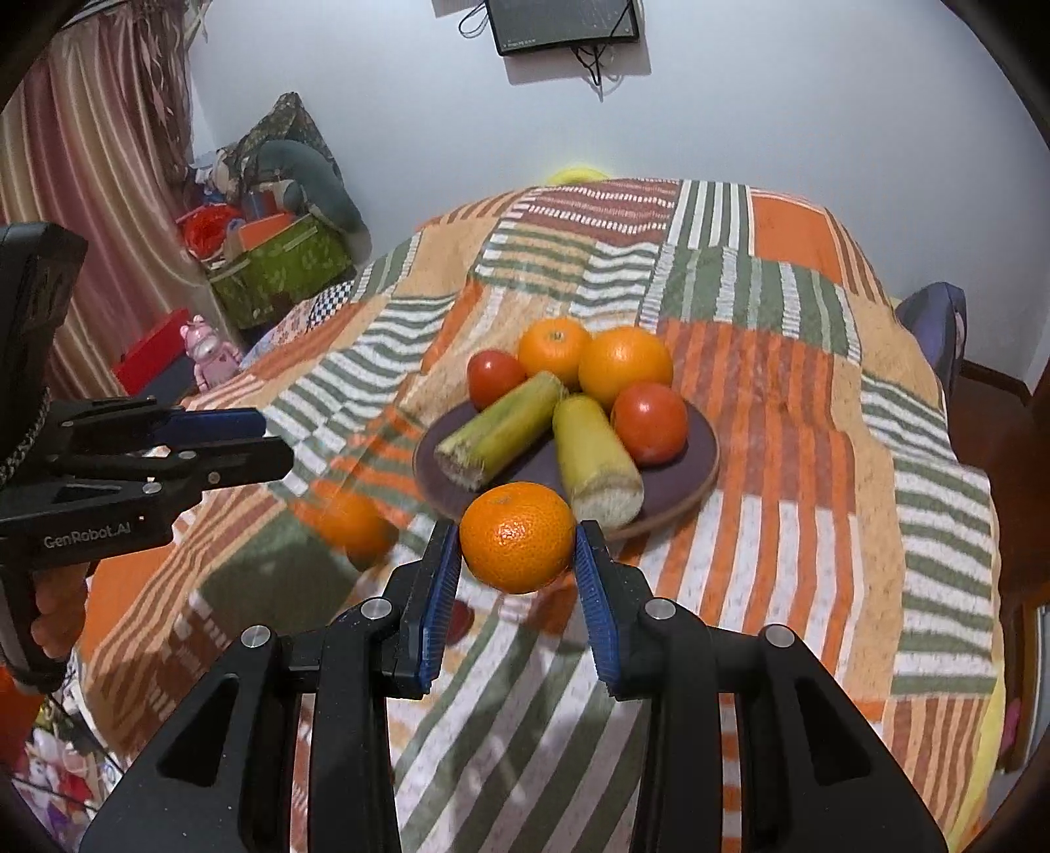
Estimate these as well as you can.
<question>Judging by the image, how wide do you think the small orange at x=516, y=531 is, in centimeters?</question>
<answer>around 3.2 centimeters</answer>
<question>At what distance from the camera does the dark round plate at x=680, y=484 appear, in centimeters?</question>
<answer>around 20.8 centimeters</answer>
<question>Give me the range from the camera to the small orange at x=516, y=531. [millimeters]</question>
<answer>around 104 millimeters</answer>
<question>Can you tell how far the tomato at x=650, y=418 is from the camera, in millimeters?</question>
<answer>around 222 millimeters</answer>
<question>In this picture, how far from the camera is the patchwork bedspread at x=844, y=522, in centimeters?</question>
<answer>around 17.1 centimeters</answer>
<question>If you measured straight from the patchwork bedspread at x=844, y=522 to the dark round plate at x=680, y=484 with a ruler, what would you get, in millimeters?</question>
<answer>around 107 millimeters</answer>
